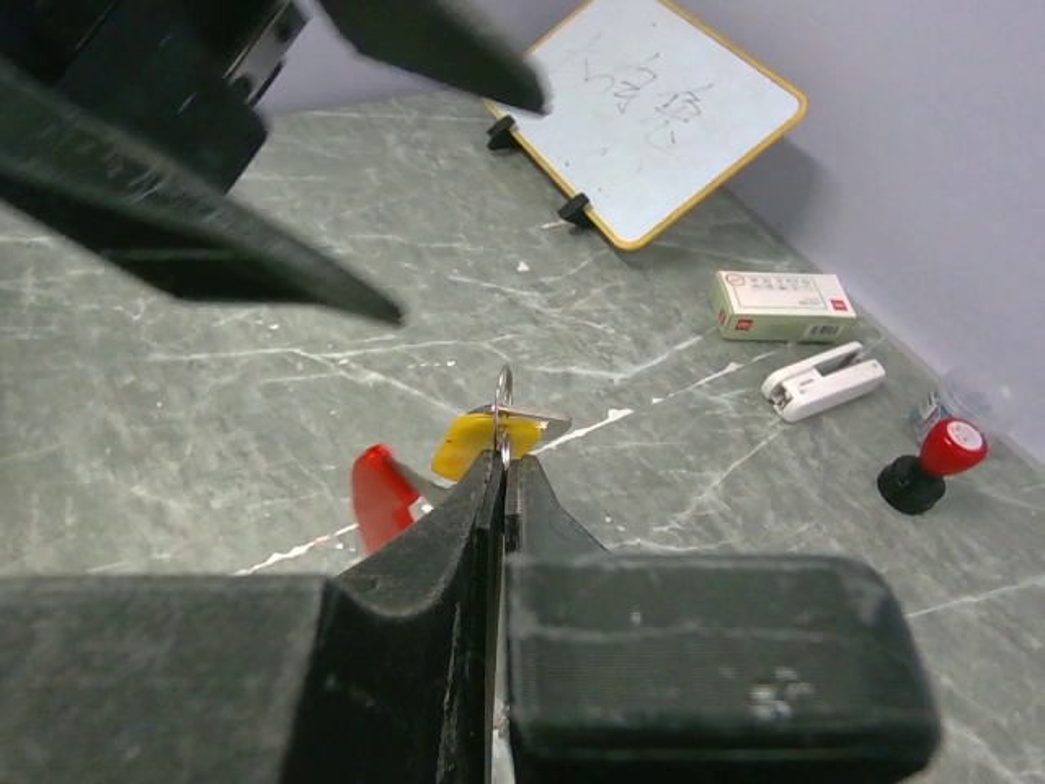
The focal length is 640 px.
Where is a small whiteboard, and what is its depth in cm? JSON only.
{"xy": [662, 110], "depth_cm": 62.2}
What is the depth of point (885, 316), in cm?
61.6
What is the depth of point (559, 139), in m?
0.659
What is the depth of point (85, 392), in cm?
45.0
